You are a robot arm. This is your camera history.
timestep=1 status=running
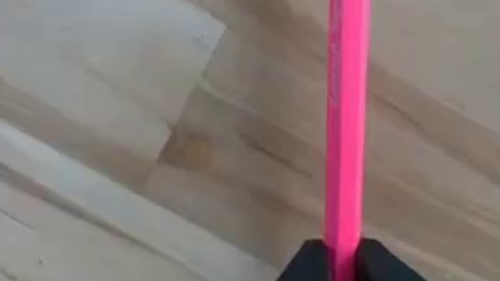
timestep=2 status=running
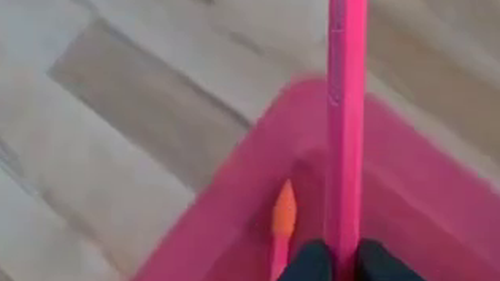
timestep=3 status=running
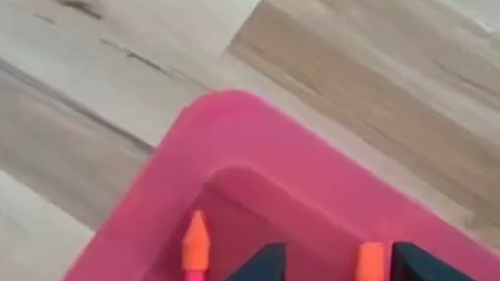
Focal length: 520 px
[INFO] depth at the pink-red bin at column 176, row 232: 22.5 centimeters
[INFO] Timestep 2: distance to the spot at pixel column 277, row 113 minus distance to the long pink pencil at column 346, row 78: 15.1 centimeters
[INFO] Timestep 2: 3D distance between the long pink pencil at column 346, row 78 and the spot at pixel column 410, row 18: 17.3 centimeters
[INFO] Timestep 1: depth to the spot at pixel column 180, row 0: 11.6 centimeters
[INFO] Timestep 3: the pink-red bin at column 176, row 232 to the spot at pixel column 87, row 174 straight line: 4.7 centimeters
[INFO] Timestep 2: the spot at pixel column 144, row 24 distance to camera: 27.5 centimeters
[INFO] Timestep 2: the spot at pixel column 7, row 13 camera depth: 28.6 centimeters
